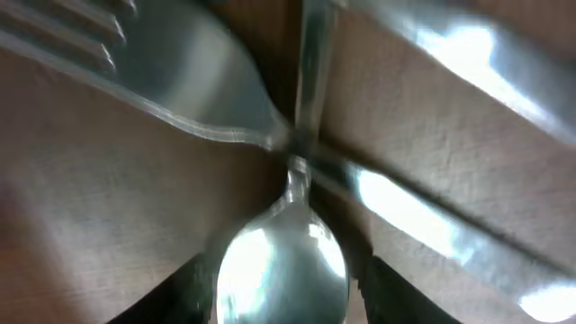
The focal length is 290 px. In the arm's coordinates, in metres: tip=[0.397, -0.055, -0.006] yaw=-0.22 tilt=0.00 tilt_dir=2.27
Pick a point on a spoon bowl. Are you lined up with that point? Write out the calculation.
Spoon bowl: pixel (283, 265)
Going straight down, the gripper lands at: (284, 268)
Offset right in the image ~ 0.000 m
Offset up in the image ~ 0.008 m
Image right, in the arm's axes = (cos(yaw), sin(yaw)) = (cos(-0.22), sin(-0.22)) = (0.976, -0.218)
Image up, in the arm's axes = (-sin(yaw), cos(yaw)) = (0.218, 0.976)
Move = offset right * image right + offset up * image up = 0.000 * (0.976, -0.218) + 0.008 * (0.218, 0.976) = (0.002, 0.008) m
Goal = tip + move = (0.397, -0.055) + (0.002, 0.008) = (0.399, -0.047) m
Distance to move = sqrt(0.002**2 + 0.008**2) = 0.008 m
Lined up (within 0.02 m)? 0.008 < 0.02, so yes
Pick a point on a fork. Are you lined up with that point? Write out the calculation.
Fork: pixel (171, 73)
Going straight down, the gripper lands at: (284, 268)
Offset right in the image ~ -0.027 m
Offset up in the image ~ 0.062 m
Image right, in the arm's axes = (cos(yaw), sin(yaw)) = (cos(-0.22), sin(-0.22)) = (0.976, -0.218)
Image up, in the arm's axes = (-sin(yaw), cos(yaw)) = (0.218, 0.976)
Move = offset right * image right + offset up * image up = -0.027 * (0.976, -0.218) + 0.062 * (0.218, 0.976) = (-0.013, 0.066) m
Goal = tip + move = (0.397, -0.055) + (-0.013, 0.066) = (0.384, 0.011) m
Distance to move = sqrt((-0.013)**2 + 0.066**2) = 0.067 m
Lined up (within 0.02 m)? 0.067 >= 0.02, so no
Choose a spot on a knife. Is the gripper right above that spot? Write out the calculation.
Knife: pixel (479, 61)
Going straight down, the gripper lands at: (284, 268)
Offset right in the image ~ 0.046 m
Offset up in the image ~ 0.065 m
Image right, in the arm's axes = (cos(yaw), sin(yaw)) = (cos(-0.22), sin(-0.22)) = (0.976, -0.218)
Image up, in the arm's axes = (-sin(yaw), cos(yaw)) = (0.218, 0.976)
Move = offset right * image right + offset up * image up = 0.046 * (0.976, -0.218) + 0.065 * (0.218, 0.976) = (0.059, 0.053) m
Goal = tip + move = (0.397, -0.055) + (0.059, 0.053) = (0.456, -0.002) m
Distance to move = sqrt(0.059**2 + 0.053**2) = 0.079 m
Lined up (within 0.02 m)? 0.079 >= 0.02, so no
